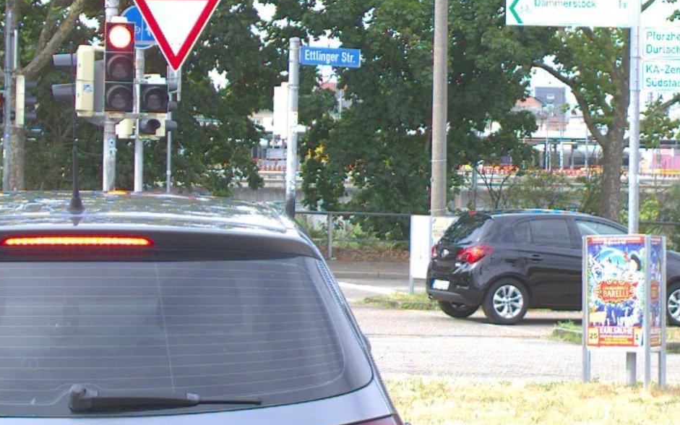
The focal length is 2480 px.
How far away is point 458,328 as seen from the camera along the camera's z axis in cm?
3093

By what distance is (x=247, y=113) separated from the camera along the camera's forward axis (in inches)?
1883

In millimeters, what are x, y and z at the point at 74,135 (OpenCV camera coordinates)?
(-4965, -1428, 46533)

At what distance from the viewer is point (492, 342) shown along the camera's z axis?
28.4 m

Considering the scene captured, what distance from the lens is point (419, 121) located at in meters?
46.9

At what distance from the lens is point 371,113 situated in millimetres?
47928

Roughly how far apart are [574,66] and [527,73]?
1.52 metres

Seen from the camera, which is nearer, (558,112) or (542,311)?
(542,311)

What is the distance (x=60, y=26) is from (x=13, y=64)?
292 centimetres

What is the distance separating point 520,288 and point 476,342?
11.3 ft

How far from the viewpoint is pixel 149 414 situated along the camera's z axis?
6659mm

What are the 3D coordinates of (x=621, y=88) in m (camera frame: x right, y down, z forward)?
(5.52, -2.41, 48.51)

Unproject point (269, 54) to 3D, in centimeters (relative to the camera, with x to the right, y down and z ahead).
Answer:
(-132, -295, 4680)

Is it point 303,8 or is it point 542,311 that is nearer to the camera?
point 542,311

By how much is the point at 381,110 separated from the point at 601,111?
5478 millimetres

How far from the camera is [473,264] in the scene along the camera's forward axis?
1237 inches

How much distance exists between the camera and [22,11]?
45189 mm

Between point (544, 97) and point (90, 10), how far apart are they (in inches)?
356

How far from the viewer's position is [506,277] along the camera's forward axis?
104ft

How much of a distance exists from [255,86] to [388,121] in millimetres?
3287
